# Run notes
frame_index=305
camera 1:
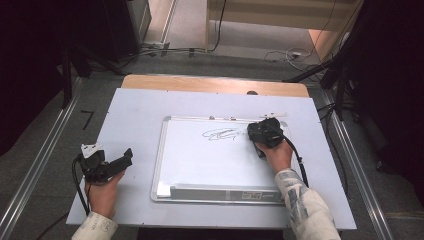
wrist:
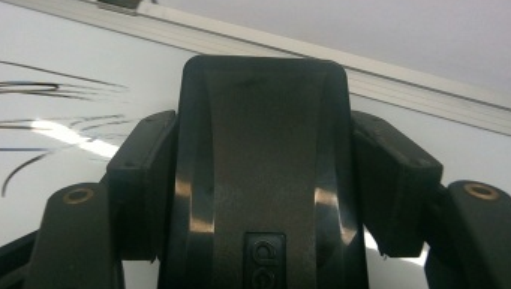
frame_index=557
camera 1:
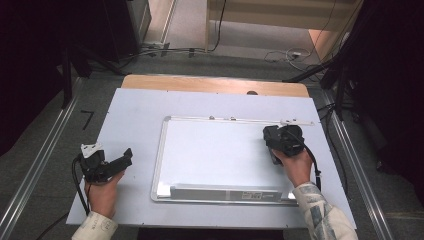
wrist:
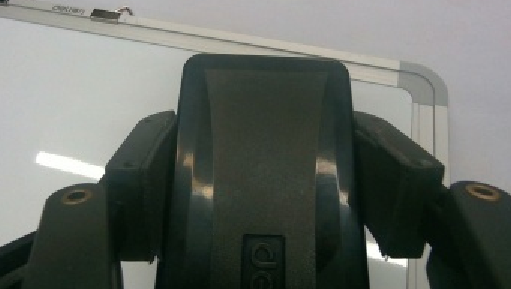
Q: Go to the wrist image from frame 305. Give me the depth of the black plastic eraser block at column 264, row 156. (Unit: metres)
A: 0.078
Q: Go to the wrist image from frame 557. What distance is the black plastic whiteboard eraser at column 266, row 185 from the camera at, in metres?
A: 0.075
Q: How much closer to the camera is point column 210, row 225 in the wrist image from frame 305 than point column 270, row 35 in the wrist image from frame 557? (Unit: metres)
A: 0.136
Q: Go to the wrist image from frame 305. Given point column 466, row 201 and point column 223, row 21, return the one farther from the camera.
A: point column 223, row 21
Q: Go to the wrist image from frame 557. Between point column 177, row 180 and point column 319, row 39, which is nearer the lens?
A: point column 177, row 180
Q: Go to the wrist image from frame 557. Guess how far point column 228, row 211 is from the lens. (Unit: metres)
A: 0.073
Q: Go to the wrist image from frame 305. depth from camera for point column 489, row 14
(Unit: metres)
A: 0.162
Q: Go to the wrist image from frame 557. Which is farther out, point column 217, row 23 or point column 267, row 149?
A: point column 217, row 23
